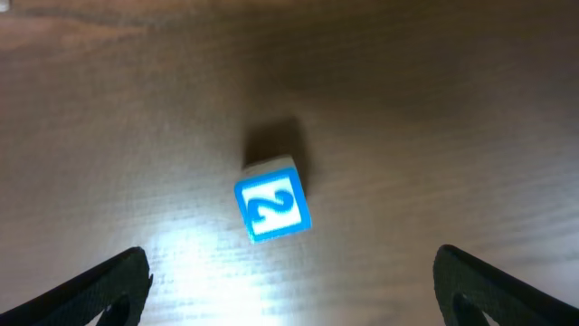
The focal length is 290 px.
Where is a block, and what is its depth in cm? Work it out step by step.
Pixel: (270, 196)
Edges: (240, 208), (302, 190)
Span in pixels = √((302 − 240)² + (208 − 190)²) = 65 px
Actual span ≈ 3.0 cm
Distance from the camera = focal length × actual span ÷ span in pixels = 290 × 3.0 ÷ 65 = 13.4 cm
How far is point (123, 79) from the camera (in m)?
0.150
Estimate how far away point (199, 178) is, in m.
0.160
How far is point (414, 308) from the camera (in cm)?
17.8
